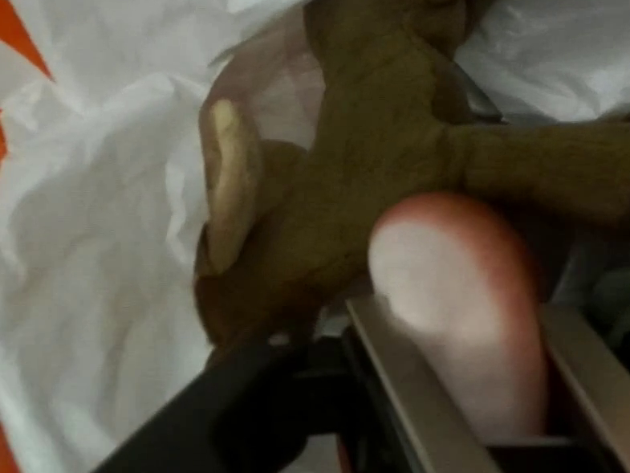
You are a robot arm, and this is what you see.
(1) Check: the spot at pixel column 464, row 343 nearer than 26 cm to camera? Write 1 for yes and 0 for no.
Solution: 1
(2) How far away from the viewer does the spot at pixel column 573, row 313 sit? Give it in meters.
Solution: 0.126 m.
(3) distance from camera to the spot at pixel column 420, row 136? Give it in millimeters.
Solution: 141 mm.
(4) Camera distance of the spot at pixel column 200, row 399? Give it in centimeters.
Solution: 9.9 cm.
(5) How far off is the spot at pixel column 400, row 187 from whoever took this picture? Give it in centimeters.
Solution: 14.2 cm.
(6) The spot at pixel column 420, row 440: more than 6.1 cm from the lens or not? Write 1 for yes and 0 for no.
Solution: 1
